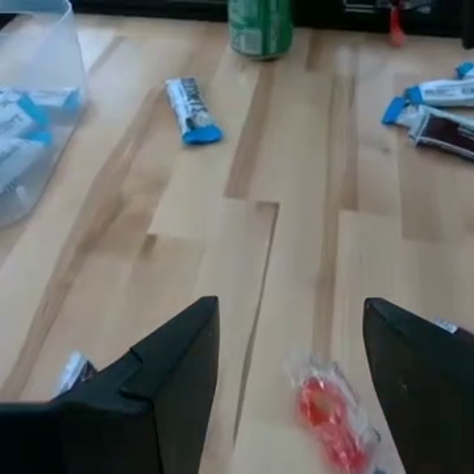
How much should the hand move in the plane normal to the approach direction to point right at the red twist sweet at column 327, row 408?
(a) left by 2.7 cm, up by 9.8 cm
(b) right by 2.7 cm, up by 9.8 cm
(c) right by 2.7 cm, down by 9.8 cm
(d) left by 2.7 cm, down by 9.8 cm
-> c
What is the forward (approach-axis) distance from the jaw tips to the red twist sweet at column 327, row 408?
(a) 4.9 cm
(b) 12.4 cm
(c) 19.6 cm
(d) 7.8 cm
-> d
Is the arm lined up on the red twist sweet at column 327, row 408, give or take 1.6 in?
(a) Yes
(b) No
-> b
